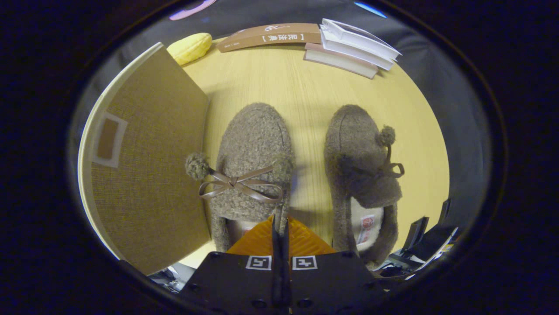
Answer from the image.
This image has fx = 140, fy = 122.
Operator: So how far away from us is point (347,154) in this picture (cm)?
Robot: Close to 13 cm.
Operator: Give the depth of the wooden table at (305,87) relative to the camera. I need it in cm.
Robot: 22 cm or so.
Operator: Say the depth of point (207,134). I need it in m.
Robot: 0.20 m from the camera.
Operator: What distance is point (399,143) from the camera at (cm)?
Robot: Roughly 20 cm from the viewpoint.
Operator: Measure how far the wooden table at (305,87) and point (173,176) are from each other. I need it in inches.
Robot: Straight line: 10 in.
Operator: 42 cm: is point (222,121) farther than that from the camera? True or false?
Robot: False
